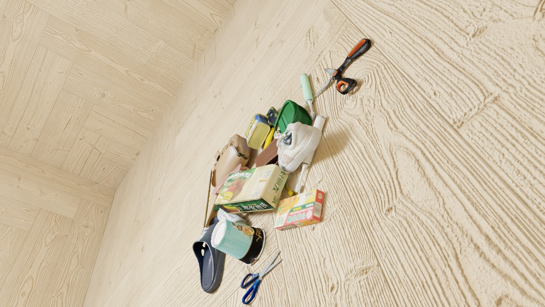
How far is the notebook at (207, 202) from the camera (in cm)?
140.4
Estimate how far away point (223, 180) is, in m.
1.272
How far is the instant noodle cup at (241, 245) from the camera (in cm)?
107.1
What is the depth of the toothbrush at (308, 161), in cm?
104.1
